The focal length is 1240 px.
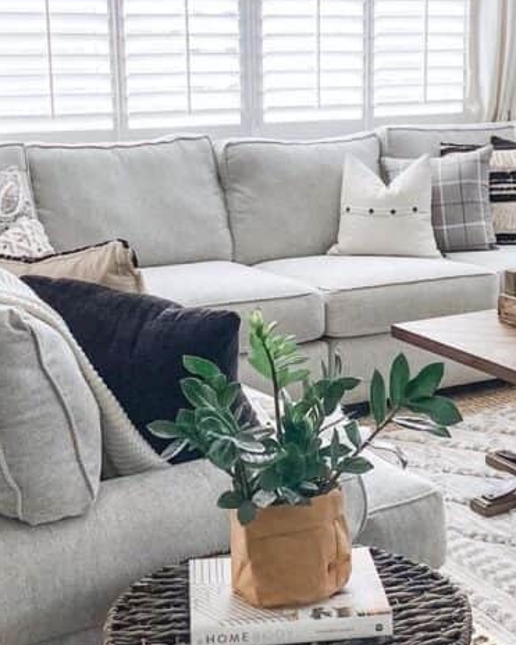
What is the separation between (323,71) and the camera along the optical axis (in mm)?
5307

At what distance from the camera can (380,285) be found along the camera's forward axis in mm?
4318

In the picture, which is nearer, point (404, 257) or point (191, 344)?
point (191, 344)

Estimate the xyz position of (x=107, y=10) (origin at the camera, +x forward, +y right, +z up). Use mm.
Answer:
(4816, -574, 1197)

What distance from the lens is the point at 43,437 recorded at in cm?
183

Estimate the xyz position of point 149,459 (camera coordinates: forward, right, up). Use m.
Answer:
(2.07, -0.18, -0.23)

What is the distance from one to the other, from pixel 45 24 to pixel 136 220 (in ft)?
2.81

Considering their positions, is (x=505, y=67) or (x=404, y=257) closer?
(x=404, y=257)

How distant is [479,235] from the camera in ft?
15.9

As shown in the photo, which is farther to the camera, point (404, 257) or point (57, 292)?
point (404, 257)

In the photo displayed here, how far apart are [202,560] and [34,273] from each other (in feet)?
2.92

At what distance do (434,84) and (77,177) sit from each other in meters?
1.95

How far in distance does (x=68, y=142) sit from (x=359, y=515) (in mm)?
3030

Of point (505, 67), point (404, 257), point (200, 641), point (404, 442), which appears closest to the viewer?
point (200, 641)

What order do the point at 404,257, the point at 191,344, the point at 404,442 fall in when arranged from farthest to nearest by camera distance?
the point at 404,257 → the point at 404,442 → the point at 191,344

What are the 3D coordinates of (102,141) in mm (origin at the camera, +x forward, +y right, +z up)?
(4904, -607, 709)

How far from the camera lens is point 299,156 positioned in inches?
191

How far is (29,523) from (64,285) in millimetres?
510

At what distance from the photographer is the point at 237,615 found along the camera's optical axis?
1.66 m

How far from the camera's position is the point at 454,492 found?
3.52m

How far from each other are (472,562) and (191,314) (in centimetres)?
137

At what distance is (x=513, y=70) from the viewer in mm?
5654

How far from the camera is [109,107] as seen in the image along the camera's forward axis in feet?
16.1
